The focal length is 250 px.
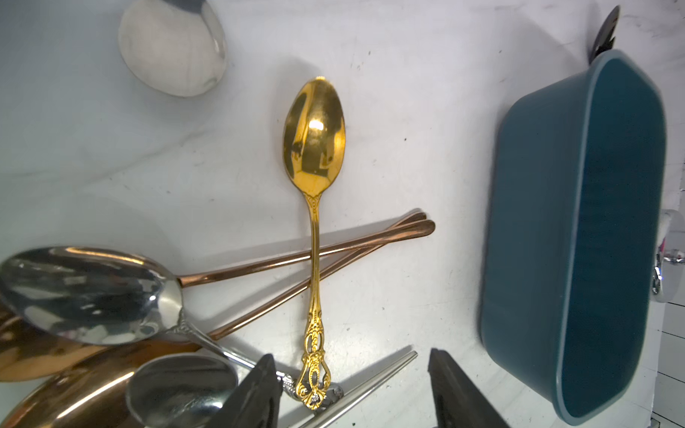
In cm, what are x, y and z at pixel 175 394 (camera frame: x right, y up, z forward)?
(-6.6, -6.8, 10.2)

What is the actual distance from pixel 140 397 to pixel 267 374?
0.196 feet

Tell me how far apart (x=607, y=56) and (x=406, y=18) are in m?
0.129

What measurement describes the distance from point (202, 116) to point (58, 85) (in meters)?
0.046

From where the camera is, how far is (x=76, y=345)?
0.096 metres

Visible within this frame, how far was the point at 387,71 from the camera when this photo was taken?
0.164m

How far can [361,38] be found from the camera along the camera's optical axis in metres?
0.154

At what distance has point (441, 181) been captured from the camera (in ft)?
0.625

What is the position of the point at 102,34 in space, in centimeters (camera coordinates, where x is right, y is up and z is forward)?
(-9.4, 6.6, 10.3)

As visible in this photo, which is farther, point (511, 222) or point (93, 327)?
point (511, 222)

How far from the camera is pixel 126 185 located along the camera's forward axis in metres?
0.108

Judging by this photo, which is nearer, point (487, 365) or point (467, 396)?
point (467, 396)

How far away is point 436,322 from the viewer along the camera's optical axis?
0.196 meters

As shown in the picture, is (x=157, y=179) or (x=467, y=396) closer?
(x=467, y=396)

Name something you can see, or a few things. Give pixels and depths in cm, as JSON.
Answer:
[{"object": "large silver spoon", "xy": [85, 292], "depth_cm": 9.1}, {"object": "ornate gold spoon", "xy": [315, 136], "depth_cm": 12.3}]

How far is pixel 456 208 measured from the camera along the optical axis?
19.9cm

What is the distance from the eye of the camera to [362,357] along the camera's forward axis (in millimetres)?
168

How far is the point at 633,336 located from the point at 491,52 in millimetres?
272
